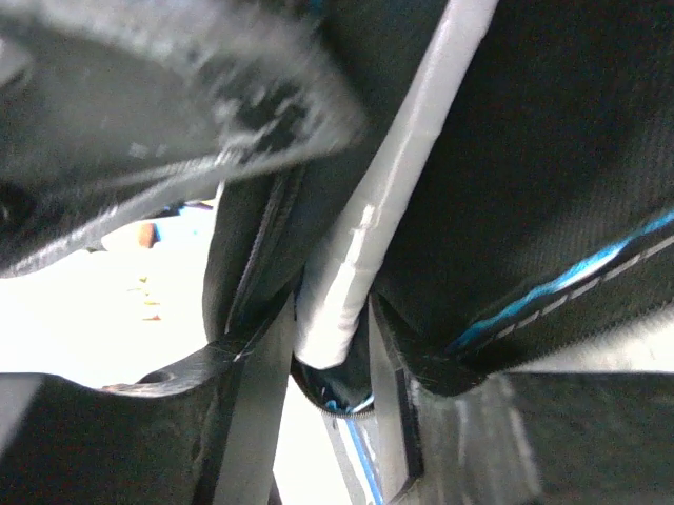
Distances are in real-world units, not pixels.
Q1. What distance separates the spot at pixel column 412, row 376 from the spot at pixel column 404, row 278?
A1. I'd say 7.8 cm.

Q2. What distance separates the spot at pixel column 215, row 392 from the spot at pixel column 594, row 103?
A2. I'd say 9.0 cm.

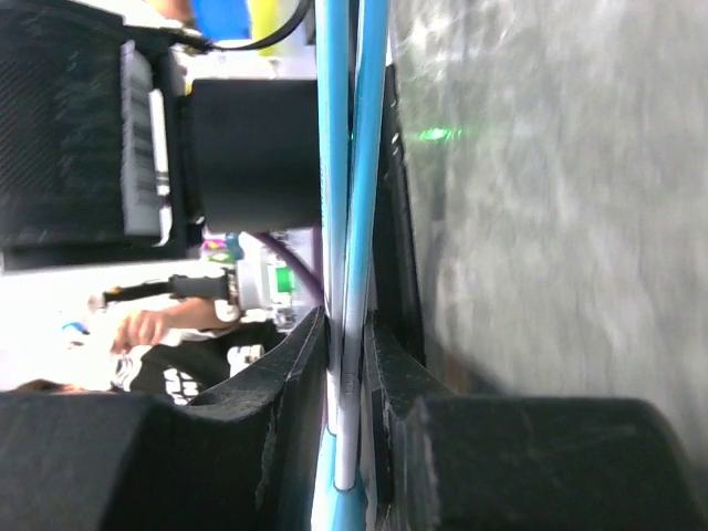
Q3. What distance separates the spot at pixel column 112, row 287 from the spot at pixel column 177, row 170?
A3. I'd say 101.1 cm.

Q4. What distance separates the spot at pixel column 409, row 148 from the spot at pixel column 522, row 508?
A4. I'd say 12.5 cm.

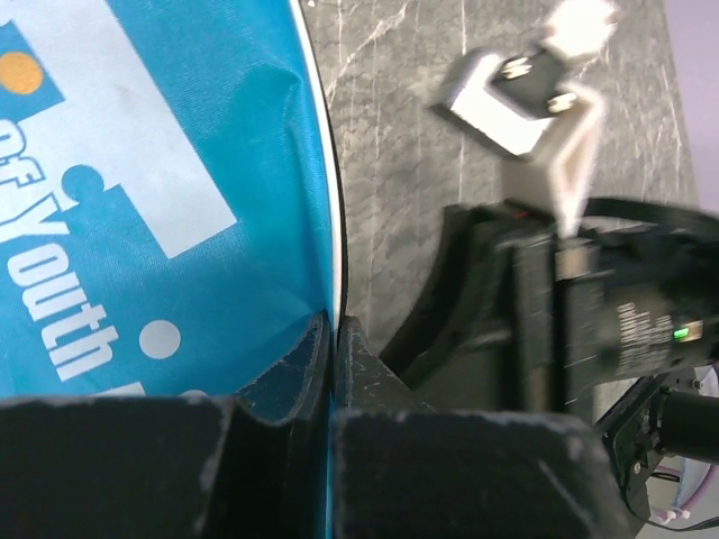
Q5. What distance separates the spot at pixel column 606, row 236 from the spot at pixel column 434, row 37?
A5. I'd say 20.1 cm.

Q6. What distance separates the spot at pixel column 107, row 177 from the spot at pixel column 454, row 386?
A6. I'd say 13.9 cm.

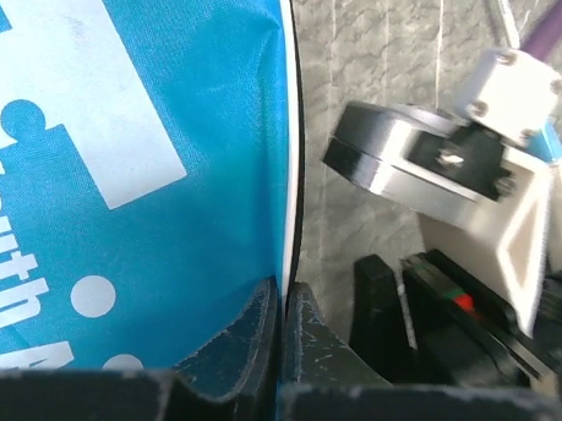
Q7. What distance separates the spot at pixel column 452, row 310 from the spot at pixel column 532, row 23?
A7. I'd say 26.7 cm.

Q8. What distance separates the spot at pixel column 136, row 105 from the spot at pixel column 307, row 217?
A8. I'd say 10.0 cm.

